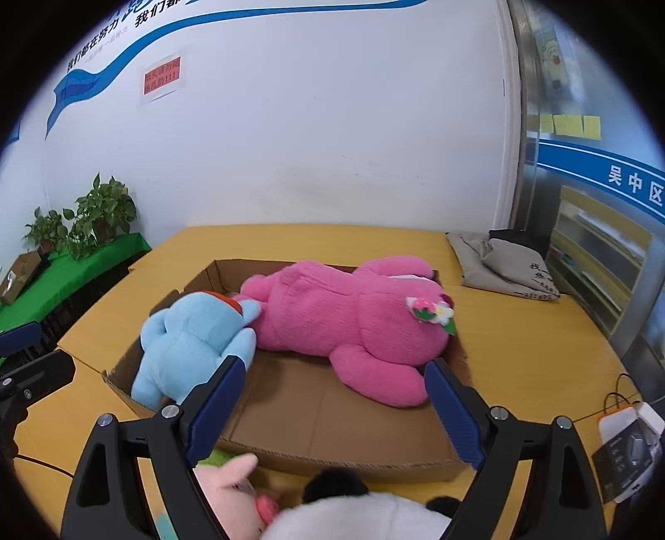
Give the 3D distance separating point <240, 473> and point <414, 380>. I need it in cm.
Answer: That's roughly 23 cm.
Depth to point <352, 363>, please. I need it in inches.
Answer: Roughly 13 in.
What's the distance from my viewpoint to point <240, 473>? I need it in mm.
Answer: It's about 165 mm away.
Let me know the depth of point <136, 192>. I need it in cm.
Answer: Roughly 93 cm from the viewpoint.
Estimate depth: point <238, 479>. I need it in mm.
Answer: Roughly 162 mm from the viewpoint.
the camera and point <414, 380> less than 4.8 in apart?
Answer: No.
